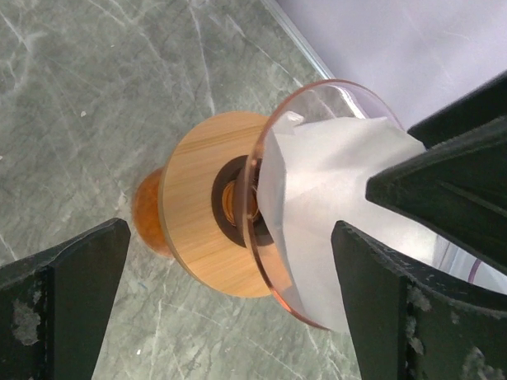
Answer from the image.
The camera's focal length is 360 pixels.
Query: How far in the gripper's pointing direction does the round wooden collar lie beyond the fingertips?
Result: 17 millimetres
Query: Determine the left-right offset of the round wooden collar from the fingertips.
Result: Left by 8 millimetres
